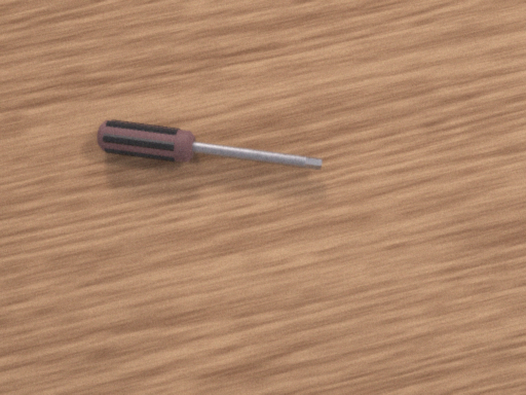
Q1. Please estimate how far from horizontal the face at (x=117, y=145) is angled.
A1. 51 degrees

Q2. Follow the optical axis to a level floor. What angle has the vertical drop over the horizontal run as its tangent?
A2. 80 degrees

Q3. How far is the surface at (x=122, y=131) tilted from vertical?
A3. 83 degrees

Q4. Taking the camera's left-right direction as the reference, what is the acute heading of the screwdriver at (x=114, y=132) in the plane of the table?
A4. 8 degrees

